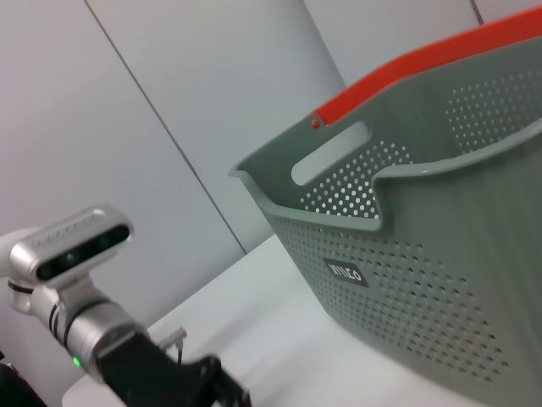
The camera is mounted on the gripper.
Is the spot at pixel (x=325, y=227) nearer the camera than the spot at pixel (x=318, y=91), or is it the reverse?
The spot at pixel (x=325, y=227) is closest.

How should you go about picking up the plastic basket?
Grip it firmly by its handle or rim and lift it slowly so it stays level.

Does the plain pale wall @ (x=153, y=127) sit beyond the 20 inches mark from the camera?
Yes

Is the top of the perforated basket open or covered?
Open at the top

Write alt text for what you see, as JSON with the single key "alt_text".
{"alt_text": "Tilted view of a grey-green perforated plastic basket with a red handle on a white surface, with a robot arm carrying a camera at the left."}

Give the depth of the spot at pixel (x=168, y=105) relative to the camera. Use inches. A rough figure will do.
Depth: 34 inches.

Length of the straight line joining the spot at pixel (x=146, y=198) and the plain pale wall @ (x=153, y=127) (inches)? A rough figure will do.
~5 inches

